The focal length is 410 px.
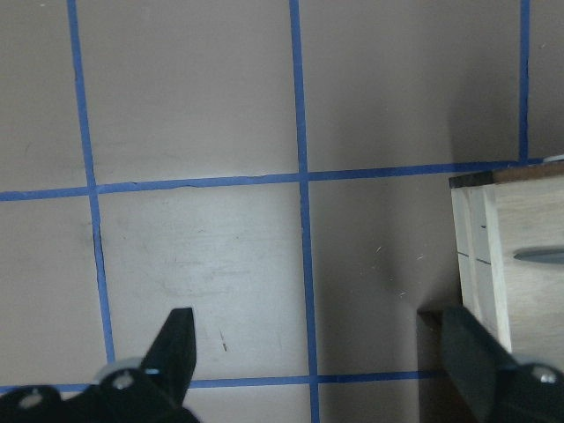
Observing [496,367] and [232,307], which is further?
[232,307]

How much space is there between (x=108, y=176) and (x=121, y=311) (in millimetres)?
157

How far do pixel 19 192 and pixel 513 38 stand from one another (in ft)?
1.902

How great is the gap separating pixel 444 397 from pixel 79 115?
1.716 ft

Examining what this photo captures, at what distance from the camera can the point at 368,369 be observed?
0.466m

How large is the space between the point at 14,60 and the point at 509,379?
1.811ft

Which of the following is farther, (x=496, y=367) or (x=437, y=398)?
(x=437, y=398)

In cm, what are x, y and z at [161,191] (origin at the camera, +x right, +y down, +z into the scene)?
(-14.1, -2.2, 46.4)

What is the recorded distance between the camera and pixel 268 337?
0.468m

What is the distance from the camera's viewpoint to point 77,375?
480mm

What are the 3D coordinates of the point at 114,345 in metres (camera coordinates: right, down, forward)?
(-0.201, 0.157, 0.476)

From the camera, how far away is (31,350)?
0.480 m

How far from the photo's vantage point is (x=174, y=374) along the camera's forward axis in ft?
0.369

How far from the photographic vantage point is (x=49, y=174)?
46.7cm

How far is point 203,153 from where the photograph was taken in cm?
45.9

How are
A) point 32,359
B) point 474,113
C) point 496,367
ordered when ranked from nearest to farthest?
point 496,367, point 474,113, point 32,359

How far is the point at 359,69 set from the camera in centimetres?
44.8

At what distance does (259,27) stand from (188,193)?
0.655ft

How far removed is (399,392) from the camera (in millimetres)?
466

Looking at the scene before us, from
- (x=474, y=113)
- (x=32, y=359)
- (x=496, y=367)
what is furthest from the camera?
(x=32, y=359)

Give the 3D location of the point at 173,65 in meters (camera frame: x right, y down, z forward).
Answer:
(-0.126, -0.162, 0.454)

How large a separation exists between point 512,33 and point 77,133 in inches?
19.49
